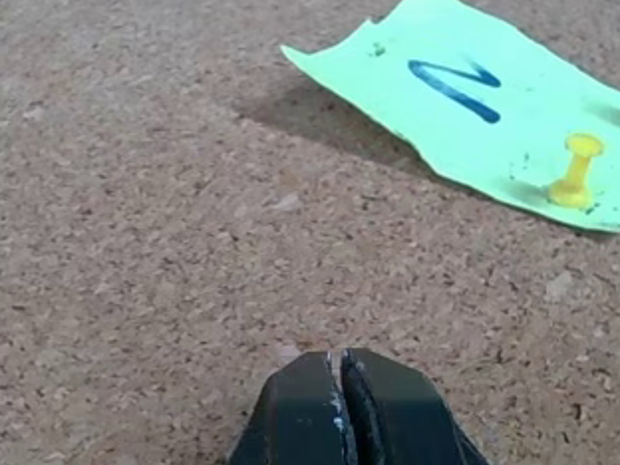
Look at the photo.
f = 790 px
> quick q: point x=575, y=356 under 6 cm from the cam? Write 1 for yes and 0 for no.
0
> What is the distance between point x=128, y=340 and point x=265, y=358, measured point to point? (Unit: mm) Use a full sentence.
As the crow flies, point x=128, y=340 to point x=265, y=358 is 21 mm.
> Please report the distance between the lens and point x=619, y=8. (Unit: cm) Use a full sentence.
Seen from the camera, point x=619, y=8 lies at a depth of 21.6 cm.
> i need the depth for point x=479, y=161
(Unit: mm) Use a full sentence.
Looking through the camera, point x=479, y=161 is about 157 mm away.
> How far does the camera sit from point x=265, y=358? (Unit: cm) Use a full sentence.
Measured from the camera, point x=265, y=358 is 11.7 cm away.
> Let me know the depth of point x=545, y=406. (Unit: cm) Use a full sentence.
The range from the camera to point x=545, y=406 is 11.3 cm.
